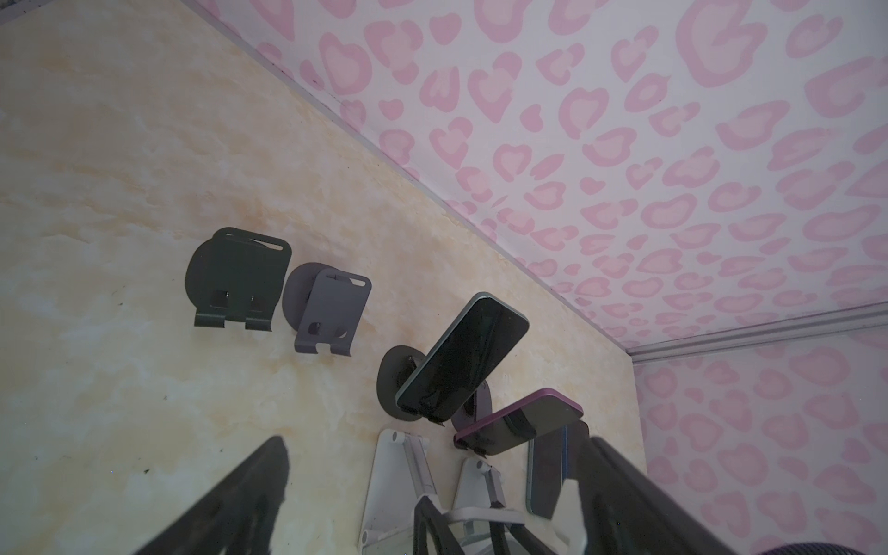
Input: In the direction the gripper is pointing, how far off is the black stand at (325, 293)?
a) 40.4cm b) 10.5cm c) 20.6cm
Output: c
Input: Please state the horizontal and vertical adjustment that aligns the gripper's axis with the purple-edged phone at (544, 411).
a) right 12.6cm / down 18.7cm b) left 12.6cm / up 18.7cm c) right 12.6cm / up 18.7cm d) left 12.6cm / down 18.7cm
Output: a
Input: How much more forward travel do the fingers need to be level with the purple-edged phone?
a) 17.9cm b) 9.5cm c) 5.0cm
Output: a
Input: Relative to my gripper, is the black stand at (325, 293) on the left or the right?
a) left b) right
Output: a
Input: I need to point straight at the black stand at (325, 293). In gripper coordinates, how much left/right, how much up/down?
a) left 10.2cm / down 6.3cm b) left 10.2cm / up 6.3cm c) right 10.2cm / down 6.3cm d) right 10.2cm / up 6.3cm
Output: a
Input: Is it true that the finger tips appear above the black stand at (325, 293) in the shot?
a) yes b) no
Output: b
